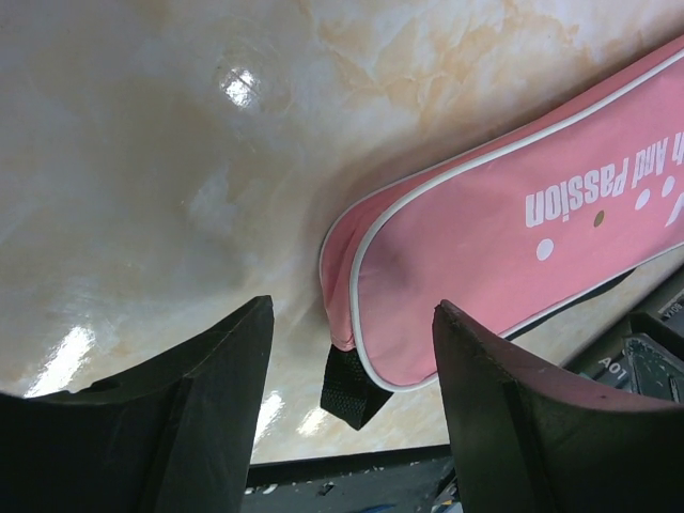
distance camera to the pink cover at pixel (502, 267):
18.0 centimeters
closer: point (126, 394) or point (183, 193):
point (126, 394)
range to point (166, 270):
13.4 centimeters
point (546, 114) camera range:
18.2 centimeters
